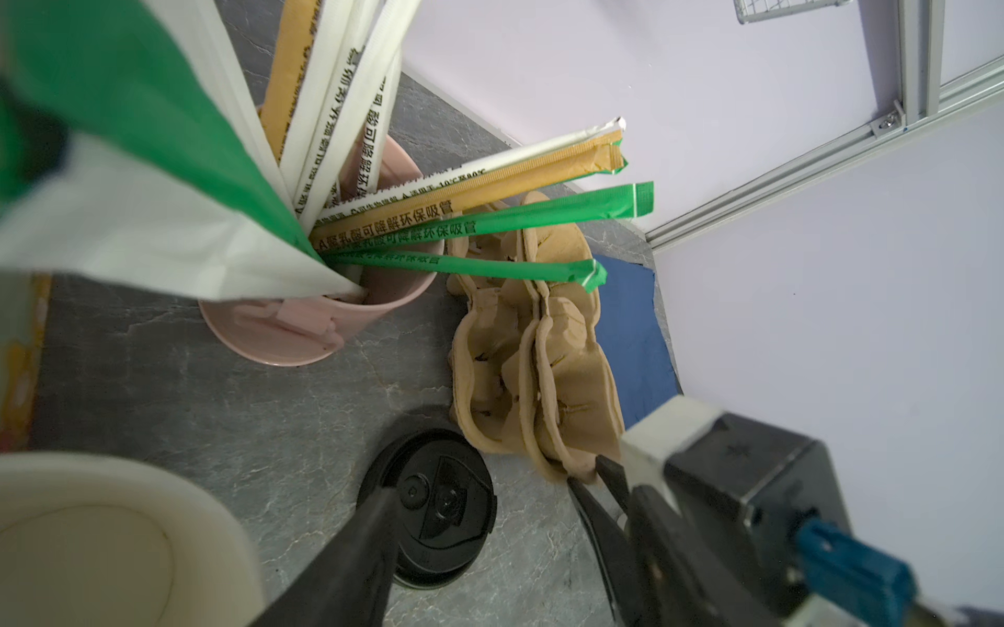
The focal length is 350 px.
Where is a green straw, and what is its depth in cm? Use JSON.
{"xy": [625, 201], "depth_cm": 15.2}
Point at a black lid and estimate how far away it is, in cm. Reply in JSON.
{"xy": [430, 464], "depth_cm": 22.9}
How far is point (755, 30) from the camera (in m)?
0.399
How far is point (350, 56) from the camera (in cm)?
13.7
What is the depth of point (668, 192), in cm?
63.5
